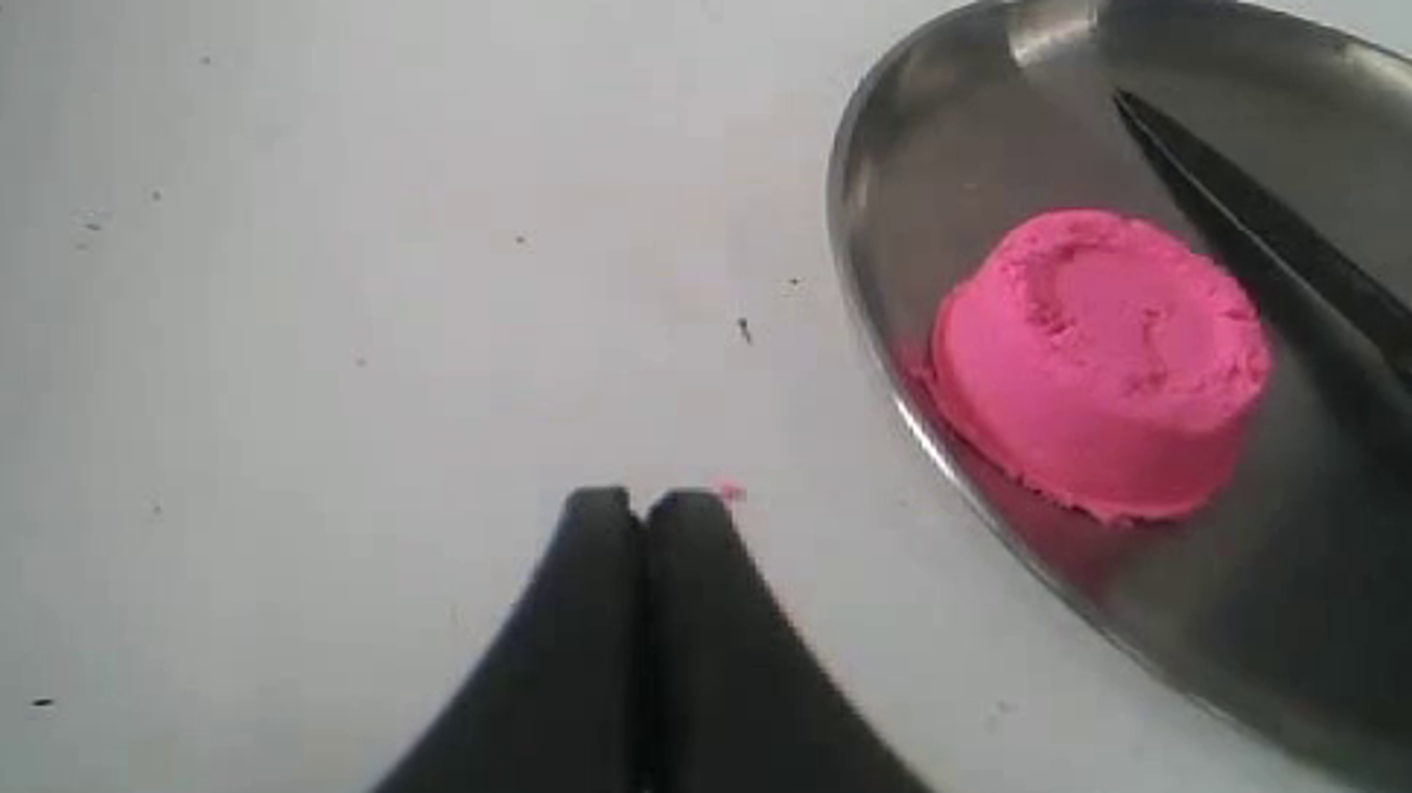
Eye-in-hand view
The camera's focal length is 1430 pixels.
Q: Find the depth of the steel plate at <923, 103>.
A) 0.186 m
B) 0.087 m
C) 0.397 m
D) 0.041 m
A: C)
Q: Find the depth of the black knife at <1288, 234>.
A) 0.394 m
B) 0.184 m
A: A)
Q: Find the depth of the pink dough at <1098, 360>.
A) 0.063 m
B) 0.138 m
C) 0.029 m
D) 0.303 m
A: D)
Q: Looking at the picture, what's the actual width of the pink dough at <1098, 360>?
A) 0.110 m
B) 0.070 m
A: B)
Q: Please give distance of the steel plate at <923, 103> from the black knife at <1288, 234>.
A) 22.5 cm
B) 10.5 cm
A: B)
